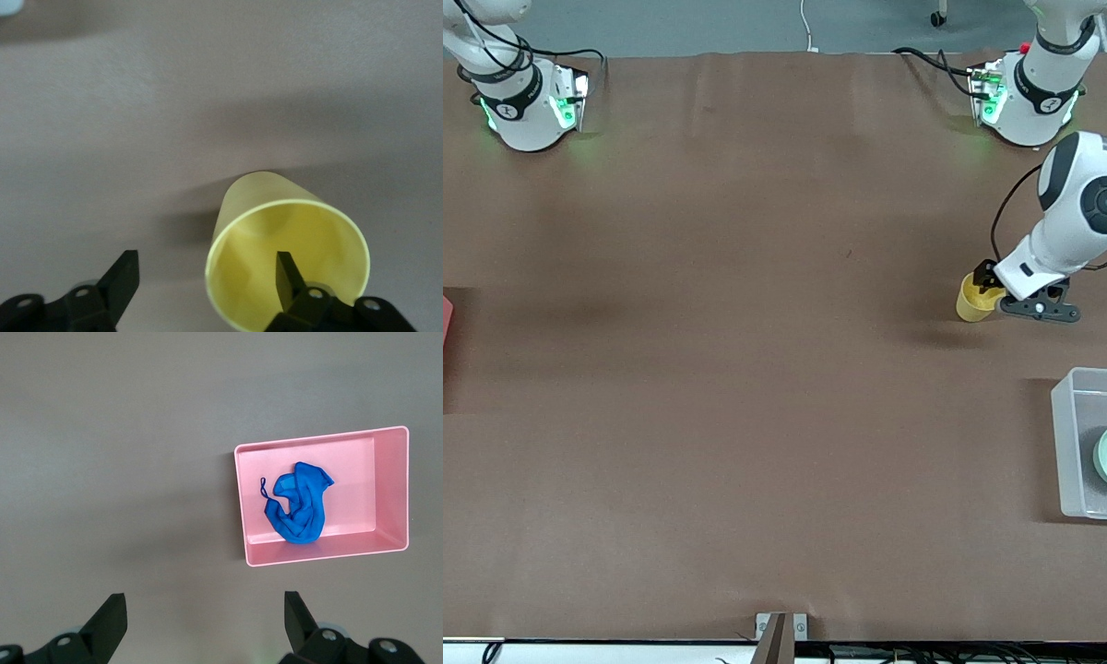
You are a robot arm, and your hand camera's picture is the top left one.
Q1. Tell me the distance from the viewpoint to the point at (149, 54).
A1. about 177 mm

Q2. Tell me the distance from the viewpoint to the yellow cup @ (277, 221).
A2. about 205 mm

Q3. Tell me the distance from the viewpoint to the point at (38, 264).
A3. about 213 mm

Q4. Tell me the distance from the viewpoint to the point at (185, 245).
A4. about 212 mm

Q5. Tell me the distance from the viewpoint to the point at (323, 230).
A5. about 166 mm

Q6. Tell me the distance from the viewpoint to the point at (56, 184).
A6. about 197 mm

